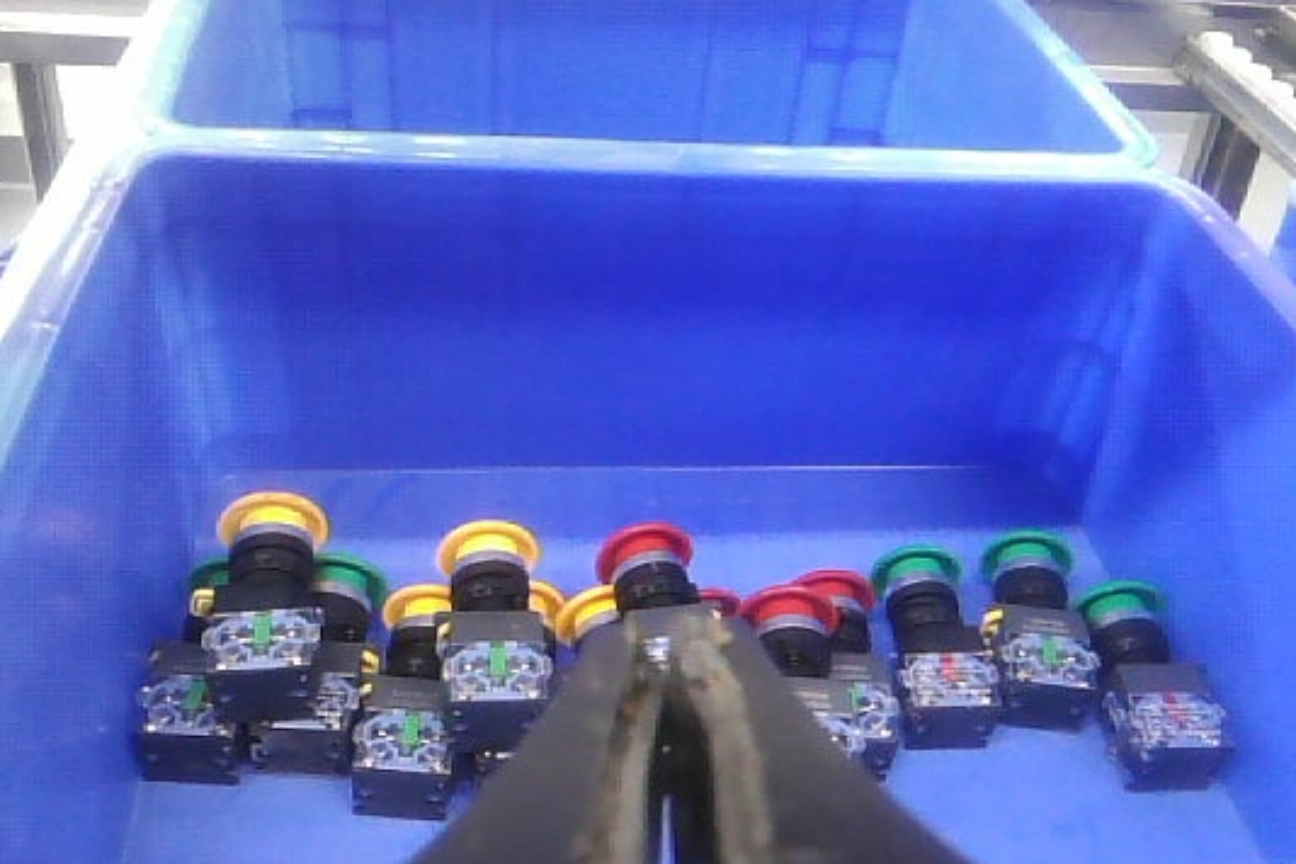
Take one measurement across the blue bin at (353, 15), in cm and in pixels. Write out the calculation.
Real size ≈ 42.6 cm
Edge pixels: (185, 7), (1074, 59)
Size in pixels = √((1074 − 185)² + (59 − 7)²) = 891 px
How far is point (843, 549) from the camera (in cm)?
53.8
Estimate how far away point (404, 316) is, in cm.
49.3
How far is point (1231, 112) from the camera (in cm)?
109.9
